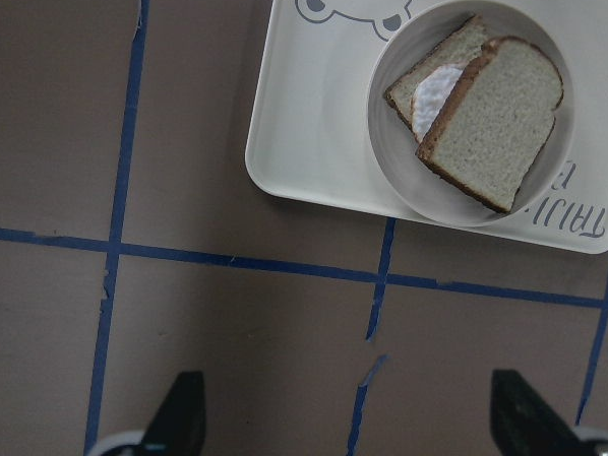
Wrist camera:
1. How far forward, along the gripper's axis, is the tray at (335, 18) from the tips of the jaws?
27.4 centimeters.
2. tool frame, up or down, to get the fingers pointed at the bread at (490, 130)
Up.
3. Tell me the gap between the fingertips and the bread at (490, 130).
30.3 centimeters.
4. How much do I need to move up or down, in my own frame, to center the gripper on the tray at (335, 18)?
Up by 19.8 centimeters.
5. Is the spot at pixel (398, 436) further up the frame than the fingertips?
No.
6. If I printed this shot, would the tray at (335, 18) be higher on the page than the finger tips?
Yes.
